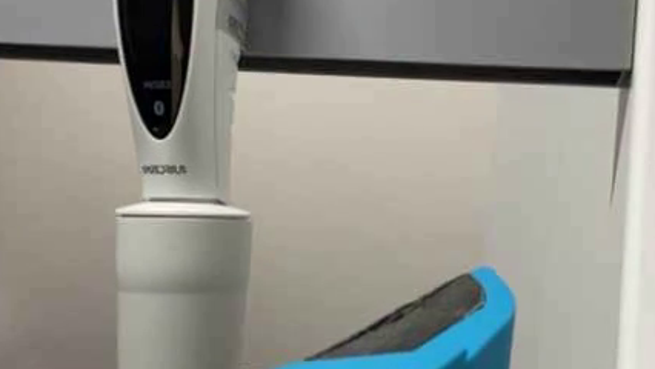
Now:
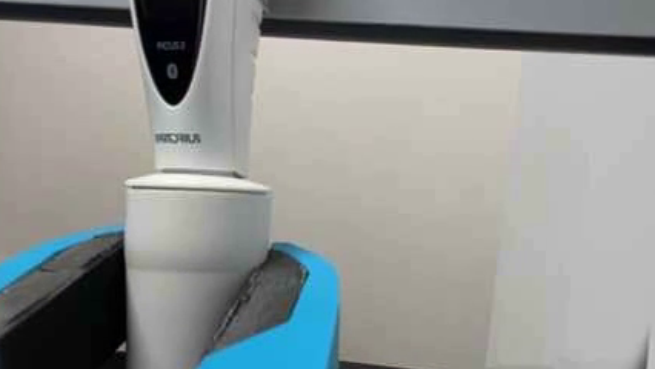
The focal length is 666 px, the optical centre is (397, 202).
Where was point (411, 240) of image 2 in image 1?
[402, 261]
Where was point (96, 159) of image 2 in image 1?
[92, 185]
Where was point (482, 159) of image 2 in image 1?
[470, 180]
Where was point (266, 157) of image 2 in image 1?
[259, 181]
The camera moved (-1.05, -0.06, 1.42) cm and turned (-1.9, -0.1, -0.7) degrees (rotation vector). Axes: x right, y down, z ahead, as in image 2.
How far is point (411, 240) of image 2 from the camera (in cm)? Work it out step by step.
Same point in image 1: (402, 261)
Lens distortion: small
With the camera's turn undone = (402, 261) rotated by (1.9, 0.1, 0.7) degrees = (403, 239)
Disparity in x = 403 − 411 = -8 px, too small to triangulate
Estimated depth ≈ 78.8 cm
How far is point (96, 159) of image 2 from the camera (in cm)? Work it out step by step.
Same point in image 1: (92, 185)
Lens distortion: small
With the camera's turn undone = (92, 185) rotated by (1.9, 0.1, 0.7) degrees = (93, 159)
Disparity in x = 93 − 96 = -3 px, too small to triangulate
Estimated depth ≈ 86.9 cm
